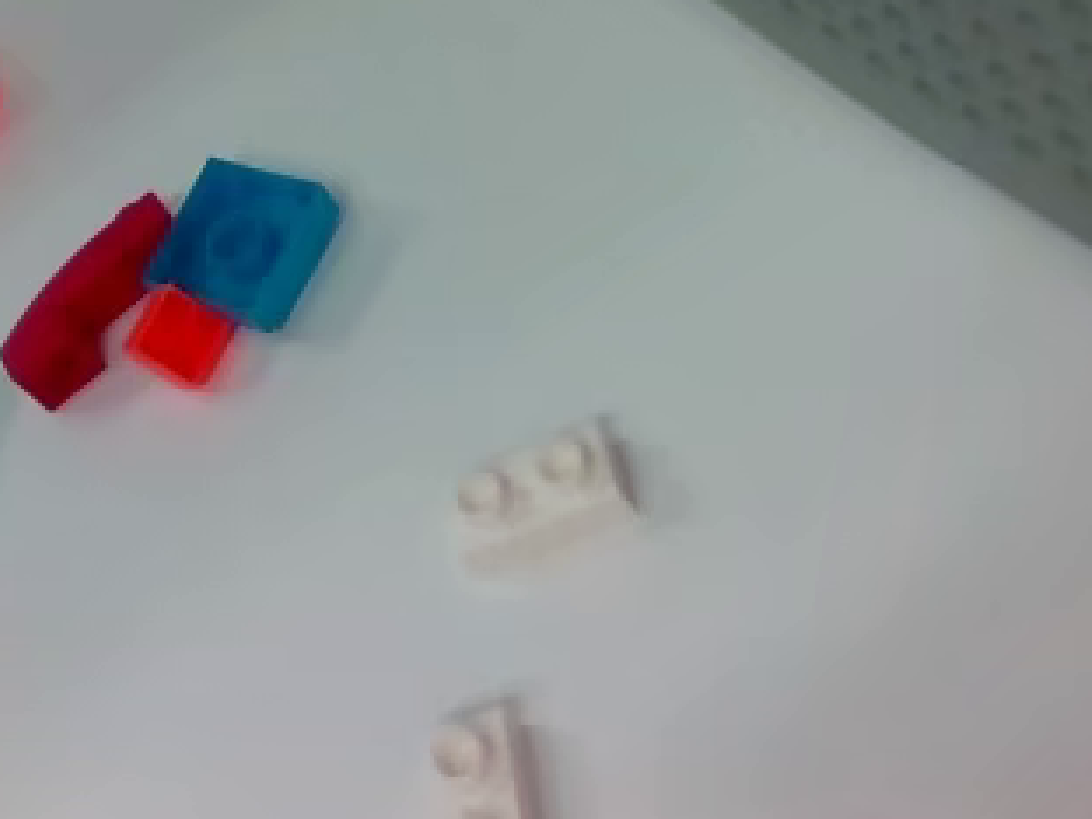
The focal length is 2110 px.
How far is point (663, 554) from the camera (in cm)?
37.0
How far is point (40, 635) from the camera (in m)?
0.42
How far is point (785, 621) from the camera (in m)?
0.35
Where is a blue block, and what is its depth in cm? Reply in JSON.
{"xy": [246, 239], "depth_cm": 44.2}
